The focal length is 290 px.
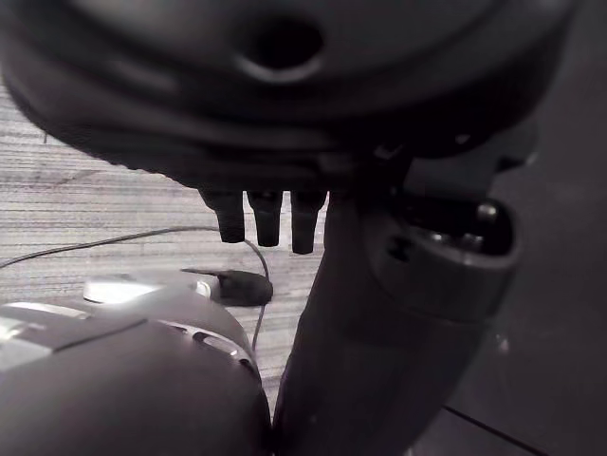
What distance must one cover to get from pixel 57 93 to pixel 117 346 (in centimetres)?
10.2

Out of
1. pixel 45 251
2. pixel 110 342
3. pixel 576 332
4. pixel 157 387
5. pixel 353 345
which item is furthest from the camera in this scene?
pixel 45 251

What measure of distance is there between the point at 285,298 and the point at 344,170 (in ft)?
1.979

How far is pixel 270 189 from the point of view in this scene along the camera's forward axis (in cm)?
7.0

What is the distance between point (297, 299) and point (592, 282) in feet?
1.680

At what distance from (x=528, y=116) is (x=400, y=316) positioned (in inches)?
1.78

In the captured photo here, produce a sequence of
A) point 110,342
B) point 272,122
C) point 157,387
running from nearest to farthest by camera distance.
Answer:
point 272,122 → point 157,387 → point 110,342

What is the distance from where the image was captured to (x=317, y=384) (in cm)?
8.7

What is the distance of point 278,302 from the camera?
0.637 meters

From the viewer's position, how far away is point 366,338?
6.9 cm

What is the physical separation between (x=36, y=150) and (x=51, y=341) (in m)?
0.603

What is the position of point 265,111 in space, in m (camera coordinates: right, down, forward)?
(-0.007, -0.022, 0.049)

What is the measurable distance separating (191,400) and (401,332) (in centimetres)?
7.4

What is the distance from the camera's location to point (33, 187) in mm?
523

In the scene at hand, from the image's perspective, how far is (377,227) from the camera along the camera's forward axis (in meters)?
0.061

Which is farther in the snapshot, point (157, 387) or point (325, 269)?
point (157, 387)

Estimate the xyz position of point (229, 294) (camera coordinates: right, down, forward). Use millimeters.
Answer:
(-160, 119, 606)

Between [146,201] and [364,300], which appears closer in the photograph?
[364,300]

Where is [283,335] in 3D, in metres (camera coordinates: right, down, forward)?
(-0.048, 0.214, 0.631)

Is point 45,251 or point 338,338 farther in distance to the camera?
point 45,251

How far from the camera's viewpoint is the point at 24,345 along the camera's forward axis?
0.118 metres

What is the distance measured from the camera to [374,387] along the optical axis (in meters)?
0.075

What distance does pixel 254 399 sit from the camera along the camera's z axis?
0.107 meters
